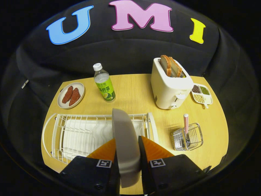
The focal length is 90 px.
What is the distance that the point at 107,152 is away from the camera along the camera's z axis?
82 millimetres

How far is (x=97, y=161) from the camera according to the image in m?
0.06

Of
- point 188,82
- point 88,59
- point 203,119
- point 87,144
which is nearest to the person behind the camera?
point 188,82

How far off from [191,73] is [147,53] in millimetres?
472

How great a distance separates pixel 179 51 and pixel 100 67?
1.736ft

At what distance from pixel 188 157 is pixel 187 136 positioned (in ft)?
0.36

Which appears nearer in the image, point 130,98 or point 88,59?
point 130,98

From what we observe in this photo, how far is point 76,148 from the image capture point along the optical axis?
0.869 ft

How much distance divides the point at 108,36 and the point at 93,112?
1.519ft

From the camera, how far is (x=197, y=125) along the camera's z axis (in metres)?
0.22

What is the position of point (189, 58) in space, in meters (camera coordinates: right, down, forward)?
(0.441, -0.346, 0.504)

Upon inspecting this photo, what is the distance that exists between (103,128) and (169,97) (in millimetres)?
289

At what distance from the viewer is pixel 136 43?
0.42 meters

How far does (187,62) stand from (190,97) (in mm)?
355

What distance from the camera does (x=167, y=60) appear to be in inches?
10.57

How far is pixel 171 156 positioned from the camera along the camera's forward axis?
69 mm

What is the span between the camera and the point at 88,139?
297 millimetres

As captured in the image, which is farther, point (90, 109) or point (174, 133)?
point (90, 109)

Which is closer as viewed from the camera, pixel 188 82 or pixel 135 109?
pixel 188 82

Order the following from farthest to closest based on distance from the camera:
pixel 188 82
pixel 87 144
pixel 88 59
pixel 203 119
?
pixel 88 59 → pixel 203 119 → pixel 87 144 → pixel 188 82

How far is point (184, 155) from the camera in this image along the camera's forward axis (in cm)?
5.8

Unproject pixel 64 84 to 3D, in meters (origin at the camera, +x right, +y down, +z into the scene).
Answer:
(-0.519, -0.131, 0.551)

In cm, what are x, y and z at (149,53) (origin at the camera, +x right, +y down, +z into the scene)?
(11.4, -31.7, 47.9)
